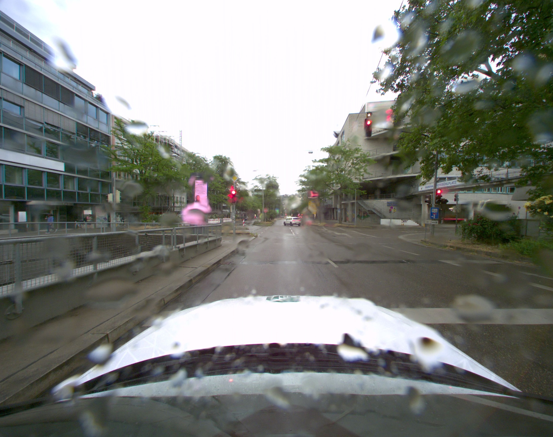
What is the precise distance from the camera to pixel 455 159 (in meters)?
15.0

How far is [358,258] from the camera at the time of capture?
7.77 m

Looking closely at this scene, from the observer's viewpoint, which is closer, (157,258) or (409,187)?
(157,258)

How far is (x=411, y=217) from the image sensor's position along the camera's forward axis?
36.5 meters

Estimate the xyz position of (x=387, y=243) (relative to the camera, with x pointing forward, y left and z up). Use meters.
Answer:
(12.10, -6.29, -1.53)

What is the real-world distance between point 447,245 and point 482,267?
4.56 m

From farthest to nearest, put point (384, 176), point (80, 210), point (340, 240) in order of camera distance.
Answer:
point (384, 176) → point (80, 210) → point (340, 240)

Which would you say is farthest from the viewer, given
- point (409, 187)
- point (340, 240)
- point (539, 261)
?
point (409, 187)

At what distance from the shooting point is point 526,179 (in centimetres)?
1361

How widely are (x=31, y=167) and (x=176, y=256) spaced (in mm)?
24585

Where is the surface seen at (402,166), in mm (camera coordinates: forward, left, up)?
(14630, -8620, 3515)

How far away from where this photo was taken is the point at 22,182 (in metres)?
19.0

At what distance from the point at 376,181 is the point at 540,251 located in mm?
37449

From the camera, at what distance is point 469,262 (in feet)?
23.0

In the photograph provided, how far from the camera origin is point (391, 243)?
11987mm

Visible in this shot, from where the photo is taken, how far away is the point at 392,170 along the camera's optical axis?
40956mm

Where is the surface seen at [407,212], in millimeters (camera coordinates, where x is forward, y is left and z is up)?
(37062, -22774, 845)

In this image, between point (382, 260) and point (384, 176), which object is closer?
point (382, 260)

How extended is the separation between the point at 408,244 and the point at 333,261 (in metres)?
7.12

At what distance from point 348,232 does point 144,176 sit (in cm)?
2541

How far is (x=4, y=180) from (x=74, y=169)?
649cm

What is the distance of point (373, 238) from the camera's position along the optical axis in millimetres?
15158

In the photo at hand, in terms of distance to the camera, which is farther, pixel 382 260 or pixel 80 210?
pixel 80 210
